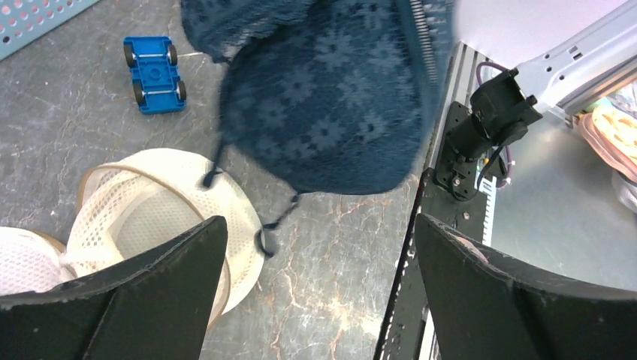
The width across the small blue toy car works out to 5 centimetres.
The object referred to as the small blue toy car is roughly 10 centimetres long.
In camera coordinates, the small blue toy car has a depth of 40 centimetres.
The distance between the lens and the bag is 36 centimetres.
